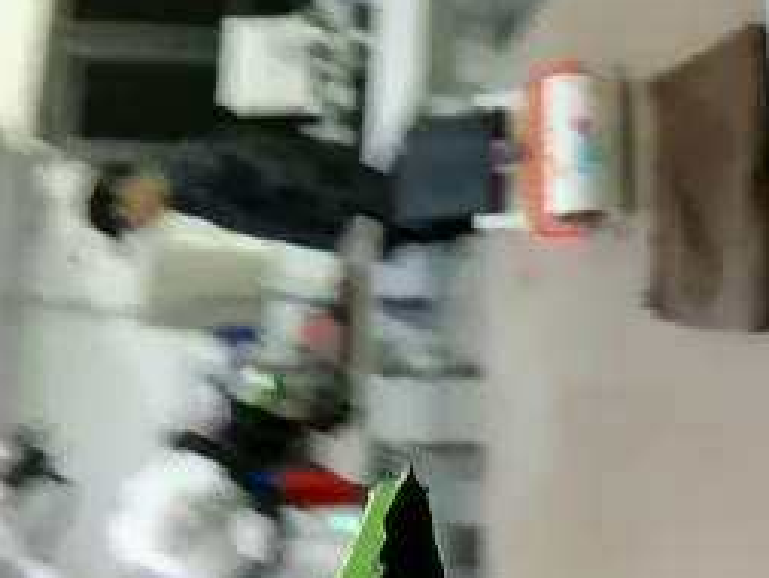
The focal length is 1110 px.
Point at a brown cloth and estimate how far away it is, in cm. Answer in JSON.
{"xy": [715, 220], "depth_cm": 61.7}
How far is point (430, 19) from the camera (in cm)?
204.1
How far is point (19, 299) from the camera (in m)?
5.482
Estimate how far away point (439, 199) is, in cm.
81.4
